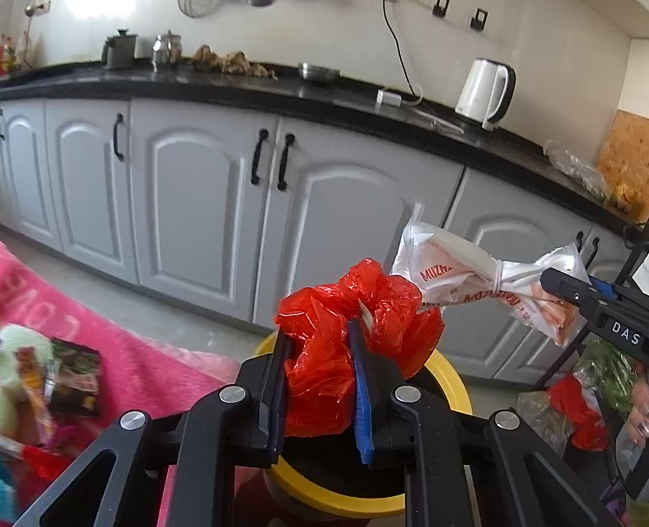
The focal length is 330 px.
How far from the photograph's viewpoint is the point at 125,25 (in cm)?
94.6

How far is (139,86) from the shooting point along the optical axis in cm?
58.6

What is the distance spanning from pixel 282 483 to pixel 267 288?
63.9 centimetres

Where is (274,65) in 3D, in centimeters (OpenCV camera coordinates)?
(-17.6, -71.0, 100.3)

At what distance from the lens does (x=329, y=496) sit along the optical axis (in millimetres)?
240

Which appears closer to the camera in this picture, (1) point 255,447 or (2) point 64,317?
(1) point 255,447

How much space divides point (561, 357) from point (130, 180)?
136.5 centimetres

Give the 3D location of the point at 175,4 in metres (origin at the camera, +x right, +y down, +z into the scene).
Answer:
(-0.593, -1.045, 0.899)

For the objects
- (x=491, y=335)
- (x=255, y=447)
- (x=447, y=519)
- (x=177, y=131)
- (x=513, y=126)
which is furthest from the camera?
(x=513, y=126)

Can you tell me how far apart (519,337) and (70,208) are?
1.477m

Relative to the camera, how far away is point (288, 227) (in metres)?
0.748

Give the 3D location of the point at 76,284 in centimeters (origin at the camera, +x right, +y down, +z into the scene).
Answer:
(-94.6, 8.5, 98.1)

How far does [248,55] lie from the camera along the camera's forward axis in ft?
3.314

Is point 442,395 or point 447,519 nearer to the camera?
point 447,519

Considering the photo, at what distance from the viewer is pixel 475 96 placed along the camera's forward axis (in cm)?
83.7

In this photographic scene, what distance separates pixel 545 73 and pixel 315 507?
139.9cm

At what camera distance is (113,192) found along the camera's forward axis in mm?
770

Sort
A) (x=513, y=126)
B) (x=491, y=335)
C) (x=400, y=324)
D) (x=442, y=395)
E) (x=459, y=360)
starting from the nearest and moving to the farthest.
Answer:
1. (x=400, y=324)
2. (x=442, y=395)
3. (x=491, y=335)
4. (x=459, y=360)
5. (x=513, y=126)

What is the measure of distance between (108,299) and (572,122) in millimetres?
1890

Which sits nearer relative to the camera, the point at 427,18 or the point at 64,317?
the point at 64,317

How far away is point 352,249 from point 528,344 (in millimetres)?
631

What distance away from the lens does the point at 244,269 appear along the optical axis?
33.00 inches

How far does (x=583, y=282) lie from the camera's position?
18.3cm
